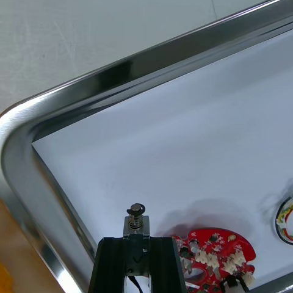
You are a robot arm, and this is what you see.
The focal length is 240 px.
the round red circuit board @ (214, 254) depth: 19.4 cm
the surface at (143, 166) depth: 17.4 cm
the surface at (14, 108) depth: 12.0 cm
